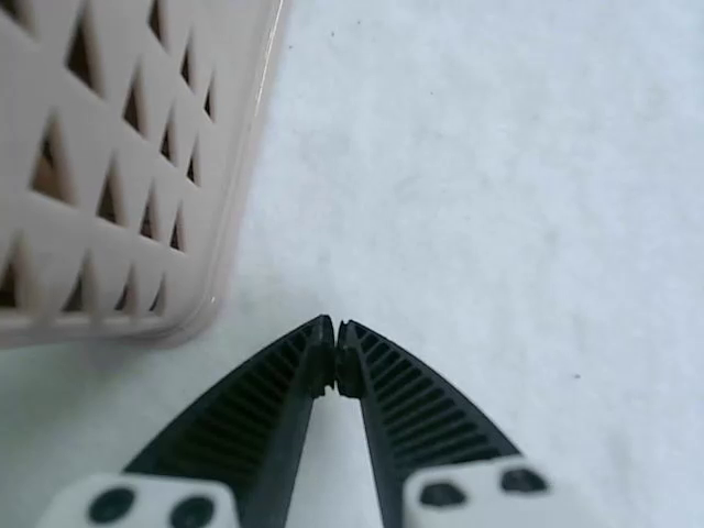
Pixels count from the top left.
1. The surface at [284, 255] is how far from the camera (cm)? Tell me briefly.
Somewhere near 13.7 cm.
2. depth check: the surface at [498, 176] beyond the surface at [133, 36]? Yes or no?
Yes
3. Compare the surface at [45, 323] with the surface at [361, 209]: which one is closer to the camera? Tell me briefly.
The surface at [45, 323] is in front.
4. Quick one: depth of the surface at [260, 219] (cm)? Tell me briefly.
It's 13.7 cm away.
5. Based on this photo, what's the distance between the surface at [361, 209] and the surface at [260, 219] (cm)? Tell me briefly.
Around 2.8 cm, point to point.
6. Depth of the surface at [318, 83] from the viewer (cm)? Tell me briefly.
Roughly 14.2 cm.
